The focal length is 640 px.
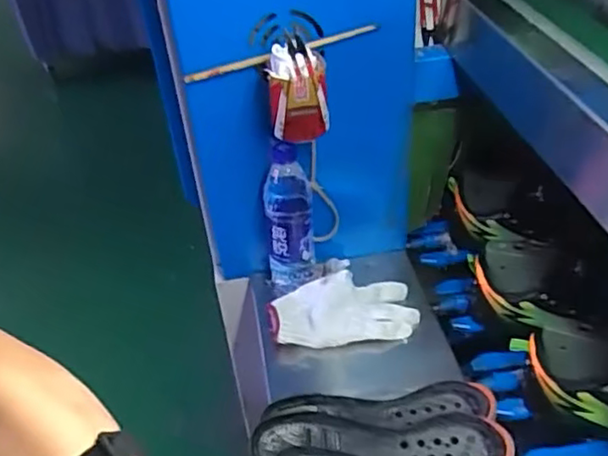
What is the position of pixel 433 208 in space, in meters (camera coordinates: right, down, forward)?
(0.202, -0.030, 0.995)

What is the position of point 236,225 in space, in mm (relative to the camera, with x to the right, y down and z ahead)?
(-100, -5, 931)

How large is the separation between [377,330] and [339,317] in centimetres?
5.1

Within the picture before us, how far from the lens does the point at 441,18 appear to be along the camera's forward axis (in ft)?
2.511

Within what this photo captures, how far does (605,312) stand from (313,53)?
1.498 feet

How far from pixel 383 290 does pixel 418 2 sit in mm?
364

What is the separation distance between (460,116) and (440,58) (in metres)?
0.118

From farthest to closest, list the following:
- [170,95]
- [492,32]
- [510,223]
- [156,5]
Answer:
[510,223]
[170,95]
[156,5]
[492,32]

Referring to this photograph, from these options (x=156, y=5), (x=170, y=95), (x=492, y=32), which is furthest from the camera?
(x=170, y=95)

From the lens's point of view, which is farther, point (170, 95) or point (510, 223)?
point (510, 223)

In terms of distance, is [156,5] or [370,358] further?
[370,358]

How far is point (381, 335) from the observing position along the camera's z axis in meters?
0.813

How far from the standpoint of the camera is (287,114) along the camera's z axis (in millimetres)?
709

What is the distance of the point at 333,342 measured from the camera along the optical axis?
31.76 inches

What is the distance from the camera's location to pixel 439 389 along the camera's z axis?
713 millimetres

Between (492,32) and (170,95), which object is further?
(170,95)

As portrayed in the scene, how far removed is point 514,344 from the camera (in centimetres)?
74.3

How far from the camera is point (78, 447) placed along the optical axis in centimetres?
35.8

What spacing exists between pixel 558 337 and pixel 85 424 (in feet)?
1.728

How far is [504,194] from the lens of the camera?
36.11 inches

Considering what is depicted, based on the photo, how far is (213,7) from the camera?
108.6cm

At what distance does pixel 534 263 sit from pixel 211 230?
1.467 feet

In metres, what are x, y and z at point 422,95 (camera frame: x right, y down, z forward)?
(0.154, -0.173, 0.825)
